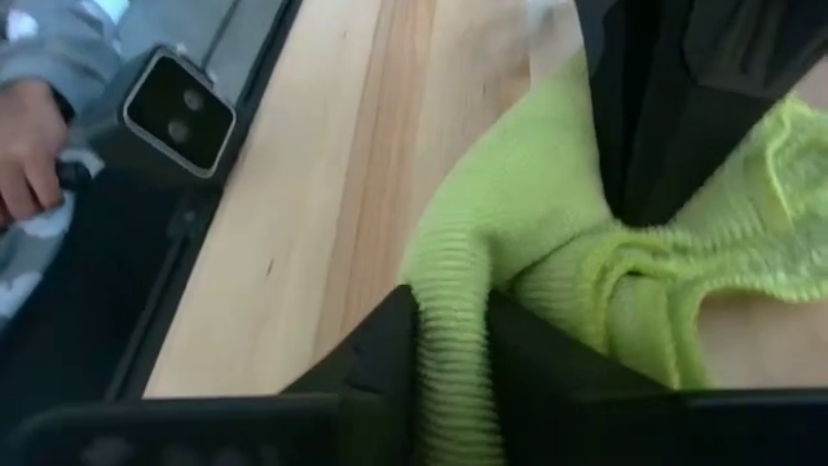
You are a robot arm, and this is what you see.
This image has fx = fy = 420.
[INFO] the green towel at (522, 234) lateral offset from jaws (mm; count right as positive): +15
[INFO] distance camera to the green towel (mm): 100
